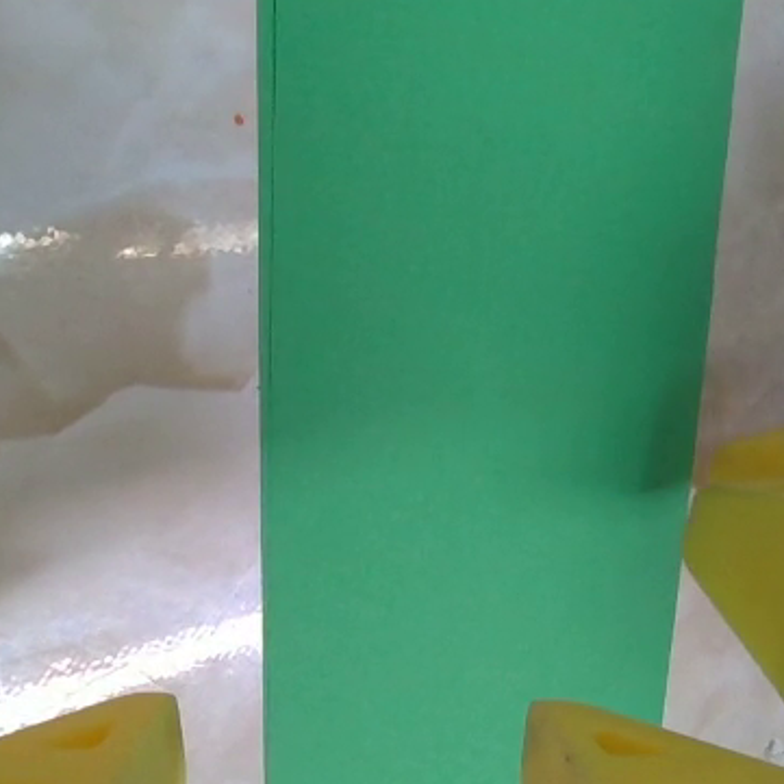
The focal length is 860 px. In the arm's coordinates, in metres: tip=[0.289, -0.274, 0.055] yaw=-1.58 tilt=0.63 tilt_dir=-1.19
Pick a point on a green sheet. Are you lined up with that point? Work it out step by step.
Green sheet: at (500, 77)
Spot straight below the gripper: (200, 605)
Error right in the image ≈ 0.053 m
Error up in the image ≈ 0.078 m
Image right, in the arm's axes = (cos(yaw), sin(yaw)) = (cos(-1.58), sin(-1.58)) = (-0.009, -1.000)
Image up, in the arm's axes = (-sin(yaw), cos(yaw)) = (1.000, -0.009)
Move = error right × image right + error up × image up = 0.053 × (-0.009, -1.000) + 0.078 × (1.000, -0.009) = (0.078, -0.054) m
Target = tip + move = (0.289, -0.274) + (0.078, -0.054) = (0.367, -0.328) m
Distance to move = √(0.078² + (-0.054)²) = 0.095 m
Lined up (within 0.02 m)? 0.095 ≥ 0.02, so no
